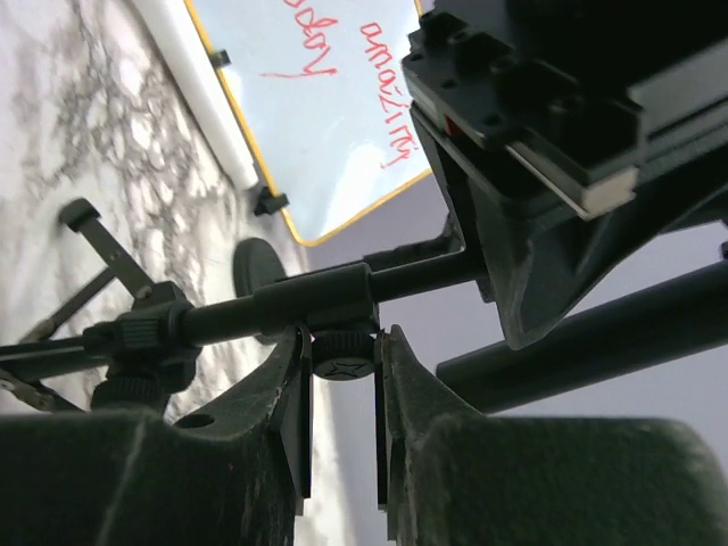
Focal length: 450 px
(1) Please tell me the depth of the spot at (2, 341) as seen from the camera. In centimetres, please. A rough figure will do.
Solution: 19
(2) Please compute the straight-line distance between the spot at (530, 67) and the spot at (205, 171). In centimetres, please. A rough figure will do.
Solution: 38
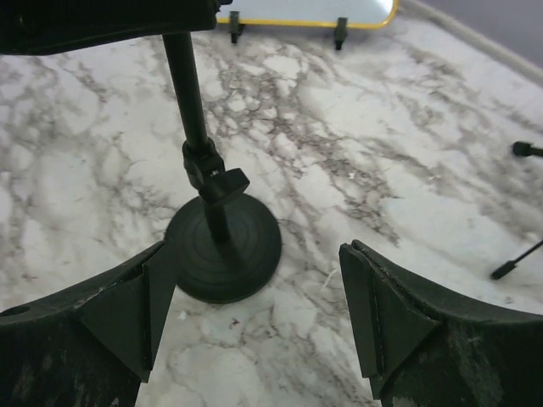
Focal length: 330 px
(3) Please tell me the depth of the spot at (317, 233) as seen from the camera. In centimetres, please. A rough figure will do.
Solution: 33
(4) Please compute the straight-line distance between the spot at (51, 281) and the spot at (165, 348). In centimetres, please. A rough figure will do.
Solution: 13
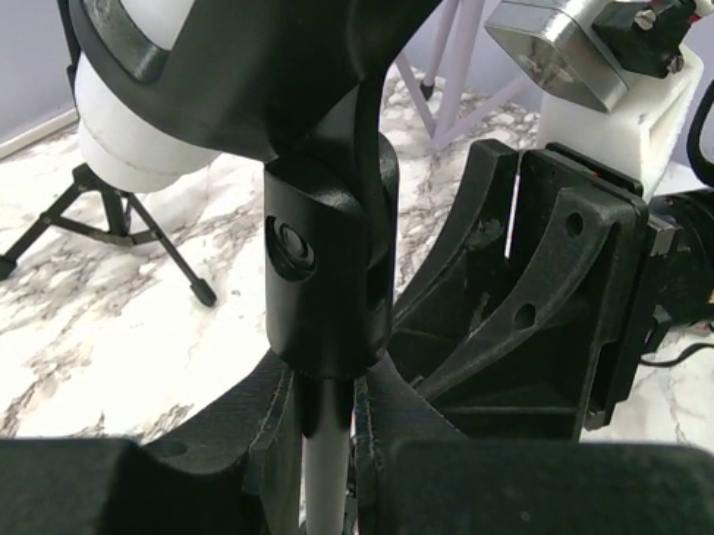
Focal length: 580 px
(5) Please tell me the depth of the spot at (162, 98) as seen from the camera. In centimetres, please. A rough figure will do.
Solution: 8
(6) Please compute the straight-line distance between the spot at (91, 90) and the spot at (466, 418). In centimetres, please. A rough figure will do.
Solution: 16
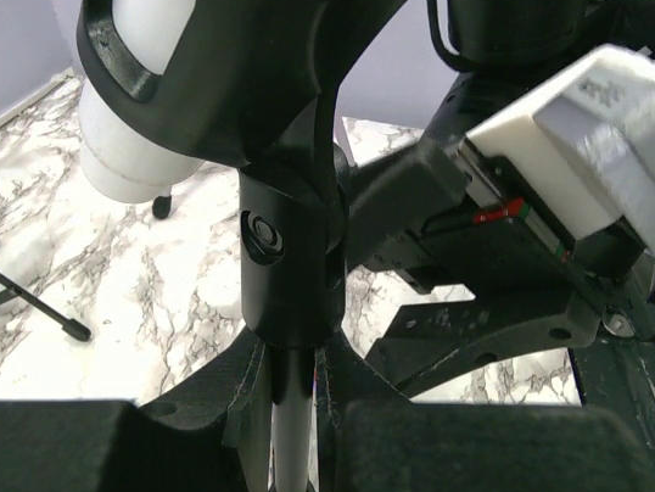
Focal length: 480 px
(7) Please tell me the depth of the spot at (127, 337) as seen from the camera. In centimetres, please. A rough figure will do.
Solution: 40
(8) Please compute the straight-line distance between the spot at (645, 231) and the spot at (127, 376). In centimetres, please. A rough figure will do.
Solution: 37
